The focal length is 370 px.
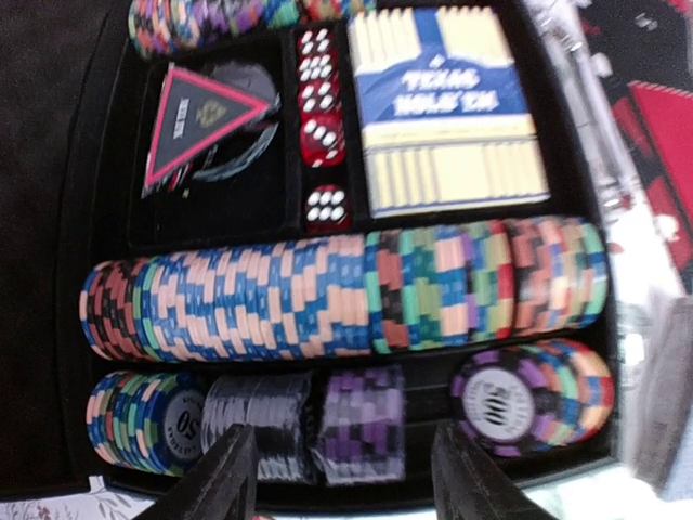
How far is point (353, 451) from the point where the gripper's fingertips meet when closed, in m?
0.004

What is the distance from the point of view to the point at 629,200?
13.8 cm

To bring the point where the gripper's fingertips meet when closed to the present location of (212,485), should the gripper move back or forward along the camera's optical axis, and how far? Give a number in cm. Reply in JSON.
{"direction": "back", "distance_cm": 3.1}

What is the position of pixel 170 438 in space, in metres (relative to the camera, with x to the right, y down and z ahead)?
(-0.060, 0.063, 0.107)

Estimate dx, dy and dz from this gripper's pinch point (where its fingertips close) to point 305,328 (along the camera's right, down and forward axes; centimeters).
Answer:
(-1.1, -3.1, 0.9)

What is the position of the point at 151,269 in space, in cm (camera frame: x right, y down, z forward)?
(-6.5, 0.5, 11.3)

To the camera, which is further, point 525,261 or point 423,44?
point 423,44

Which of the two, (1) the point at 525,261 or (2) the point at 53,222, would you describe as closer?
(1) the point at 525,261

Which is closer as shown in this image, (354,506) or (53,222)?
(354,506)

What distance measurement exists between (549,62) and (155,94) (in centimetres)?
17.3

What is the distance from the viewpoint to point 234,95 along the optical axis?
139mm

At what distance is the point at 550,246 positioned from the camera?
0.325ft

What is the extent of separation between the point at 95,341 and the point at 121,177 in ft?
0.23

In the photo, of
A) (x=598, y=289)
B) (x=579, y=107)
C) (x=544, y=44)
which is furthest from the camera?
(x=579, y=107)

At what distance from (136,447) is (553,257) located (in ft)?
0.48

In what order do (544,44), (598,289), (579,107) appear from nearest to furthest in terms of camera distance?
(598,289) < (544,44) < (579,107)

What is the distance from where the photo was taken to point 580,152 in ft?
0.36

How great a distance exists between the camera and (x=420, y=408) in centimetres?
12.9

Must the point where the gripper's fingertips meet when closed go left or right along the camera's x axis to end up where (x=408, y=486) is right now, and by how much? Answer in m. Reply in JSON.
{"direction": "right", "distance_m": 0.021}

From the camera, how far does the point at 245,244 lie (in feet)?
0.43

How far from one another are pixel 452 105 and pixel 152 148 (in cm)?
12.3

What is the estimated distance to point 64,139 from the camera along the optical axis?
13.1 centimetres

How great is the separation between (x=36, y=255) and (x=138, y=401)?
0.08 metres

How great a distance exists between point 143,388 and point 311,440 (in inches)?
2.39

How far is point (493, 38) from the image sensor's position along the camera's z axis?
0.13 metres

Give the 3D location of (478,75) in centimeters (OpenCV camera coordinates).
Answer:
(5.3, -7.1, 12.8)

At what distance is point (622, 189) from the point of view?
0.458 feet
